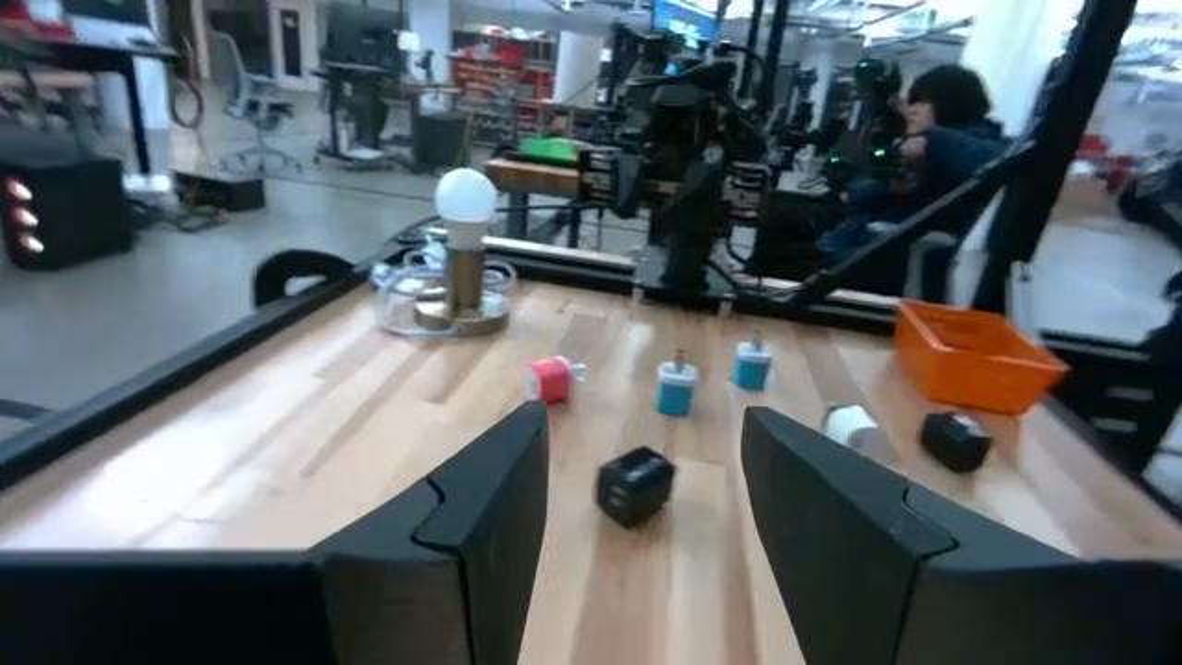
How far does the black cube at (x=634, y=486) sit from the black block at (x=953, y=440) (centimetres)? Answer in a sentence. The distance is about 28.1 centimetres.
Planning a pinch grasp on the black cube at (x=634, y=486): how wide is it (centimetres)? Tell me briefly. Just about 5.1 centimetres.
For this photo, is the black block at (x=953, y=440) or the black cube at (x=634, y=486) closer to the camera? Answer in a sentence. The black cube is nearer.
